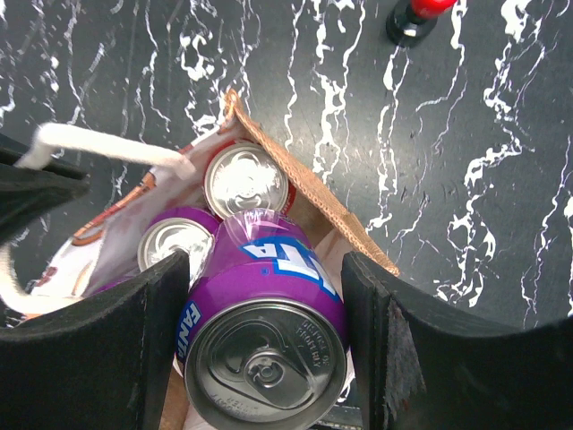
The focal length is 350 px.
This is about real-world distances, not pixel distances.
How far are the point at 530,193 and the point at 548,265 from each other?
0.077 m

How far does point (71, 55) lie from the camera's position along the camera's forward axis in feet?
1.068

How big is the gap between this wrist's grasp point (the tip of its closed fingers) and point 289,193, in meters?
0.091

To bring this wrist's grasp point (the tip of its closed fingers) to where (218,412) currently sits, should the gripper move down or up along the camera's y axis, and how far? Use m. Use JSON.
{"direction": "down", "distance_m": 0.049}

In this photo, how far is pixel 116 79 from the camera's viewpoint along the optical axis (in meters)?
0.328

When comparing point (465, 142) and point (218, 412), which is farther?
point (465, 142)

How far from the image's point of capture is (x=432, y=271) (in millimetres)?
353

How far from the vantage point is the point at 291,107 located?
1.095 ft

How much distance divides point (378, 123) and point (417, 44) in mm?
81

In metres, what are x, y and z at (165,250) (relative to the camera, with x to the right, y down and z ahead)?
(-0.080, 0.021, 0.231)

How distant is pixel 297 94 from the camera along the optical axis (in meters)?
0.333

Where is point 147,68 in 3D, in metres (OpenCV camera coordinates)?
(-0.131, -0.140, 0.328)

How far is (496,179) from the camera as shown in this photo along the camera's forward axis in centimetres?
34.4

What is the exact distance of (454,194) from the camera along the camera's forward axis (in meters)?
0.345

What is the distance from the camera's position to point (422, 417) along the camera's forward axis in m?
0.074

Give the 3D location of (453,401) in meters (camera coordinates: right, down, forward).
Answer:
(0.029, 0.032, 0.061)

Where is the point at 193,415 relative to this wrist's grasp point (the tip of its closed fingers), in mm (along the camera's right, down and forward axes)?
(-58, 122, 97)

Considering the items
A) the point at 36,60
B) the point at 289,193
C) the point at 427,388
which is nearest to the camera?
the point at 427,388

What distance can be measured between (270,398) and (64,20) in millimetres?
376

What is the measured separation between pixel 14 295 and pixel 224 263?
5.74 inches

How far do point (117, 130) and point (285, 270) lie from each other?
0.932 ft

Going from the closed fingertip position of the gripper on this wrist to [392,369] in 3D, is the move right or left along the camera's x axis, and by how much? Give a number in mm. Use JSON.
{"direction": "right", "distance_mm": 34}

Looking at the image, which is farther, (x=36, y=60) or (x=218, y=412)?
(x=36, y=60)

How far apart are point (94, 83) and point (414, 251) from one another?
34.8 centimetres

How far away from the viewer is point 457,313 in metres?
0.082

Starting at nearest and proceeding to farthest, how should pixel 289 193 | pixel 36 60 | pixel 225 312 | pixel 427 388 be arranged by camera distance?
pixel 427 388
pixel 225 312
pixel 289 193
pixel 36 60

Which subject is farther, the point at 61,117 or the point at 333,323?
the point at 61,117
